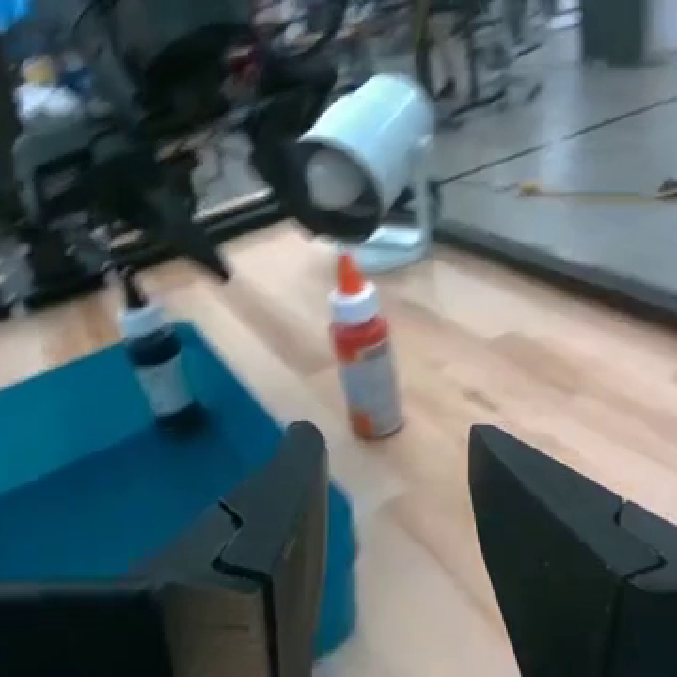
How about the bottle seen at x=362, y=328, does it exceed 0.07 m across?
No

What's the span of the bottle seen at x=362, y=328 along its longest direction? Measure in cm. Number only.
11.6

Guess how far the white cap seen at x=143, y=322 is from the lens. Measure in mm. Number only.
387

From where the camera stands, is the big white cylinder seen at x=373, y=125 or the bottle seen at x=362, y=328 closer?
bottle

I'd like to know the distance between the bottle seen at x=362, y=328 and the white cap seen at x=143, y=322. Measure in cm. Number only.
14.2

